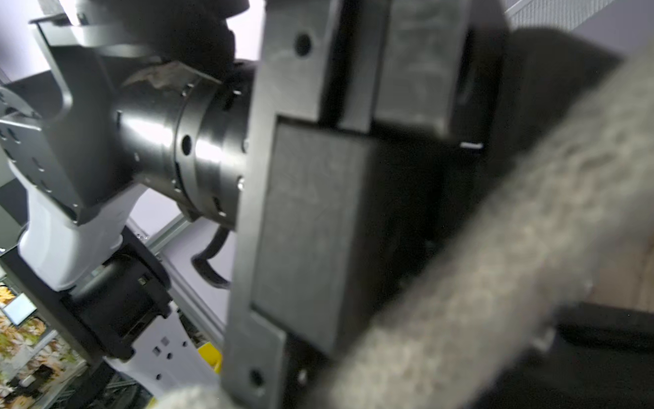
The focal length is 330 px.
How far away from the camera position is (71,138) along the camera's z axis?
126 mm

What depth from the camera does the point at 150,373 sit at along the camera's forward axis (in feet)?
1.198

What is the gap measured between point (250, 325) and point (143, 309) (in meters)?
0.354

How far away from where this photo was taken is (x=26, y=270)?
26.5 cm

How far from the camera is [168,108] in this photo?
0.110m

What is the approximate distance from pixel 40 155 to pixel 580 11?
1.518ft

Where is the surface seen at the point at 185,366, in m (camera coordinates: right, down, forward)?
(-0.160, 0.167, 0.397)

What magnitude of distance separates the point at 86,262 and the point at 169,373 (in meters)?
0.185

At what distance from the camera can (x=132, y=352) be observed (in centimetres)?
33.7

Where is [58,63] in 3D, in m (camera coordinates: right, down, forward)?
(-0.098, -0.048, 0.114)

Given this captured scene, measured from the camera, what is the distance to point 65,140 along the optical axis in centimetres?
12.5

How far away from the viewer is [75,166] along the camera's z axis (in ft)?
0.437

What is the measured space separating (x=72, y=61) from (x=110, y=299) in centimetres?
26.8

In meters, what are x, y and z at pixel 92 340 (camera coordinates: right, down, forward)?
(-0.210, 0.111, 0.309)

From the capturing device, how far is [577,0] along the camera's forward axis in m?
0.329

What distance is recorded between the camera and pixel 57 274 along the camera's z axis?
255 millimetres

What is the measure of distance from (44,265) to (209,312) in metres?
0.584
